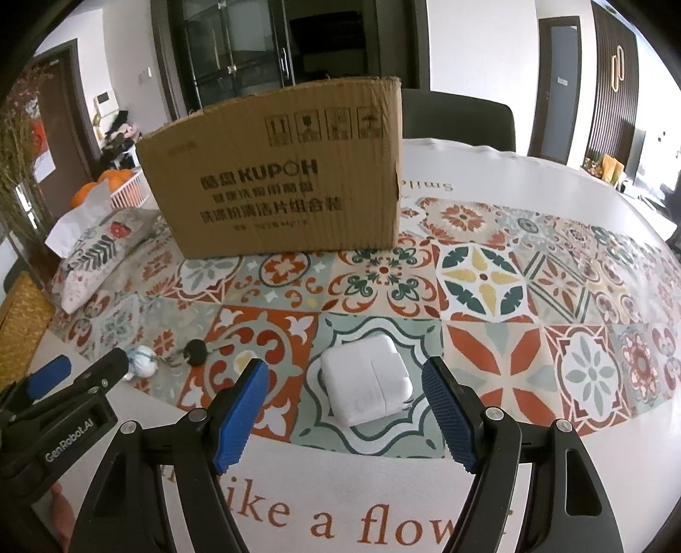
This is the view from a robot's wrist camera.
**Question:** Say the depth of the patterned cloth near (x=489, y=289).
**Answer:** 0.201 metres

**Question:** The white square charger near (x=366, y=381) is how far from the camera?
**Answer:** 0.131 metres

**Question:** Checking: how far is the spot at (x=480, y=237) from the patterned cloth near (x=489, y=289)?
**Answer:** 0.078 metres

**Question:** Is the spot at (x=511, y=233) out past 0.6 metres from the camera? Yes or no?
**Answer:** No

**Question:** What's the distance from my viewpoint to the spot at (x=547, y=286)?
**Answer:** 0.195 metres

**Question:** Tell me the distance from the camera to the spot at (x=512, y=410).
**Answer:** 0.132 metres

